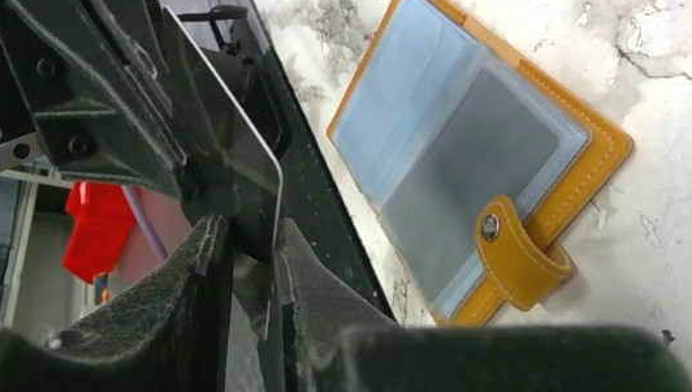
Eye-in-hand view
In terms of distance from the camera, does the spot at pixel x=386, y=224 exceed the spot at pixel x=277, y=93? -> no
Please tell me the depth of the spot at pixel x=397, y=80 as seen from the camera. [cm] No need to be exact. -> approx. 28cm
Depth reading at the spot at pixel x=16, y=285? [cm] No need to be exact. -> approx. 211cm
